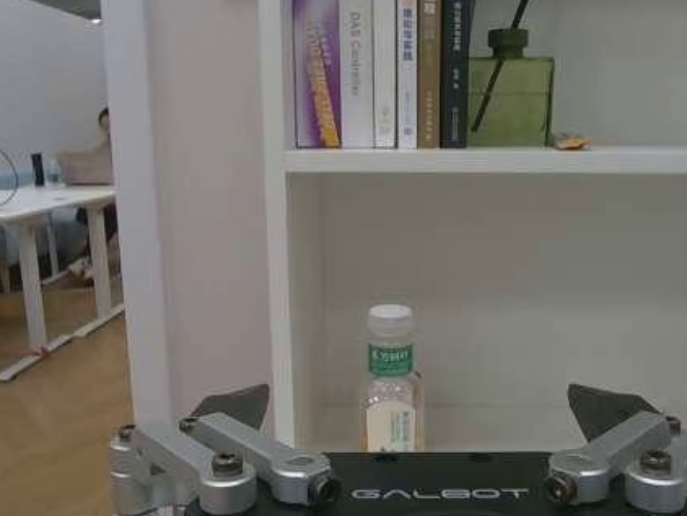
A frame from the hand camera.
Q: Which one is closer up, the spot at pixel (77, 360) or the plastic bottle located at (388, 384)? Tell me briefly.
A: The plastic bottle located at (388, 384) sits closer.
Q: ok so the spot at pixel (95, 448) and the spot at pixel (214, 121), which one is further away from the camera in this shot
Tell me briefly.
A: It's the spot at pixel (95, 448).
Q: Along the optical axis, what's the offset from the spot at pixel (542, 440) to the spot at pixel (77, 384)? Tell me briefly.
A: by 207.0 cm
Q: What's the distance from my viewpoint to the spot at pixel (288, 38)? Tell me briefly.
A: Around 56.5 cm.
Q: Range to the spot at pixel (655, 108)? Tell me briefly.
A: Estimated at 74.5 cm.
